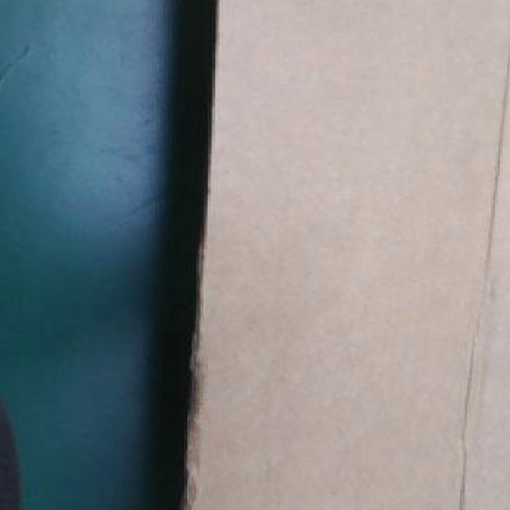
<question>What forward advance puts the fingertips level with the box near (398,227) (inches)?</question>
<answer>3.8 inches</answer>
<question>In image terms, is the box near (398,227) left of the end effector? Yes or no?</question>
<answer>no</answer>
